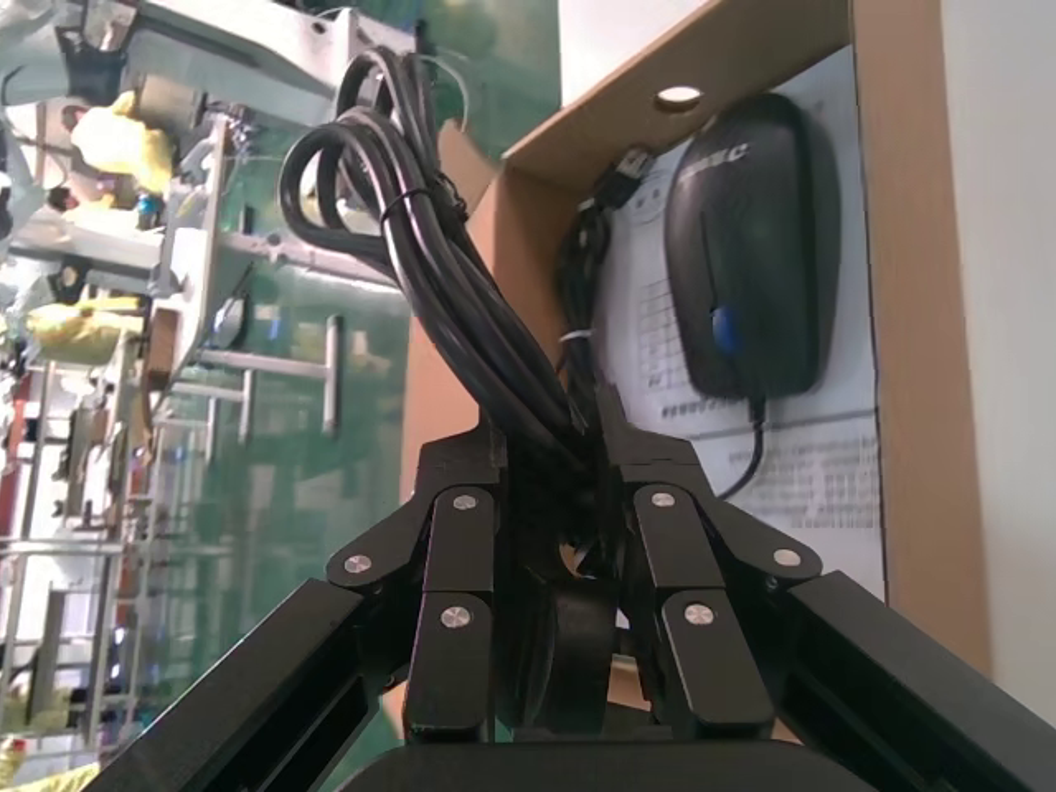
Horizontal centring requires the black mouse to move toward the left.
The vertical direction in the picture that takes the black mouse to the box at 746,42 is up.
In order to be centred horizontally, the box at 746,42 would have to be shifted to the left.
